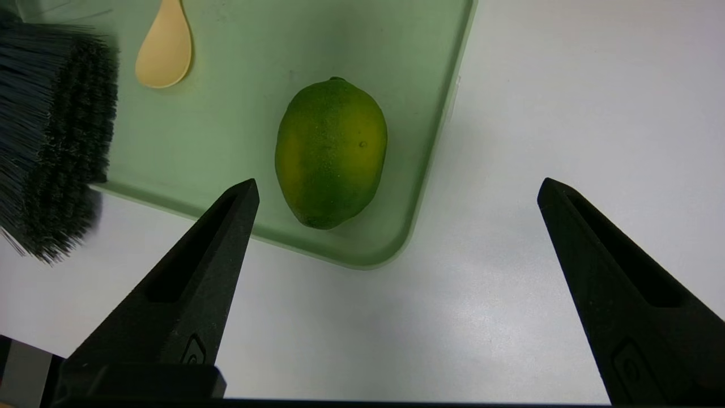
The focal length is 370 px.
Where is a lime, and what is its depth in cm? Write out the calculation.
Position in the image: (332, 152)
Opposite edges: (315, 228), (344, 79)
Apparent span = sqrt((344 - 315)**2 + (228 - 79)**2) = 152 px
Physical span ~ 8.2 cm
Depth = focal length * physical span / apparent span = 370 * 8.2 / 152 = 20.0 cm
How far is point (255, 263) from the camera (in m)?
0.263
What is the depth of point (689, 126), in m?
0.221
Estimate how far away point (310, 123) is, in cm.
18.5
